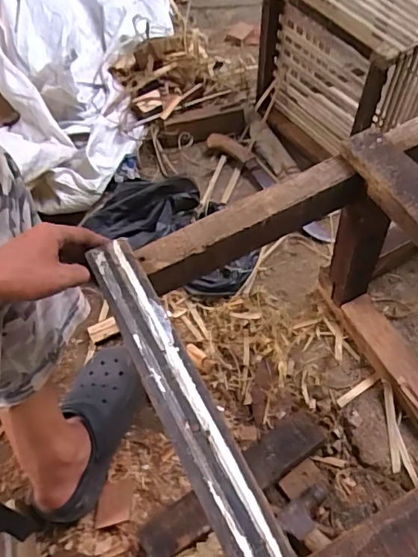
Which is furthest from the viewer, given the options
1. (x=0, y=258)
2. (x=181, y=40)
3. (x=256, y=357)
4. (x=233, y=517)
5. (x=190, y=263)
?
(x=181, y=40)

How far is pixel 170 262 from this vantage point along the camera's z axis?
58.6 cm

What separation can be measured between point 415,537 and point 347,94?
961mm

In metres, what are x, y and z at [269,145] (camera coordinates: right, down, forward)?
(0.134, -0.288, 1.115)

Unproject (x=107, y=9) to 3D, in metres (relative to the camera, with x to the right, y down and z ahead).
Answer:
(-0.240, -0.643, 1.273)

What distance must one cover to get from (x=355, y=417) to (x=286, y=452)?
5.33 inches

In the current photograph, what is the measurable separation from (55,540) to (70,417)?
0.183 metres

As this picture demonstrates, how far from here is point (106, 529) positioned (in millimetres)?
727

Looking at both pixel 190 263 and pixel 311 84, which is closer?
pixel 190 263

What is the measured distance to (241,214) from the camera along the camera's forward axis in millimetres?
610

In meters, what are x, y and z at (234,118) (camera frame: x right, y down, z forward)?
(0.061, -0.365, 1.184)

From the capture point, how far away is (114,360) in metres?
0.810

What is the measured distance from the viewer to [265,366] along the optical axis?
0.845 metres

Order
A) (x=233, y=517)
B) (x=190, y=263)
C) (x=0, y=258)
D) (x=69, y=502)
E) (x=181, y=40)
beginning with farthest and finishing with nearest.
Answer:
(x=181, y=40) > (x=69, y=502) > (x=190, y=263) > (x=0, y=258) > (x=233, y=517)

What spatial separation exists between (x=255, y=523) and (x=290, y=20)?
0.970 metres

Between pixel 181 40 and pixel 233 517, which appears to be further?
pixel 181 40

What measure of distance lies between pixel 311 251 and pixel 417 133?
1.178ft

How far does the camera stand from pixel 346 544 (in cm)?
41.2

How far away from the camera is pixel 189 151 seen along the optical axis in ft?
3.740

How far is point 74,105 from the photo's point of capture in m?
1.148

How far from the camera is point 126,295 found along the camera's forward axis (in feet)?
1.744

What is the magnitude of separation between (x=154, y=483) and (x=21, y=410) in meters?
0.251

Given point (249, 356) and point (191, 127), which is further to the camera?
point (191, 127)
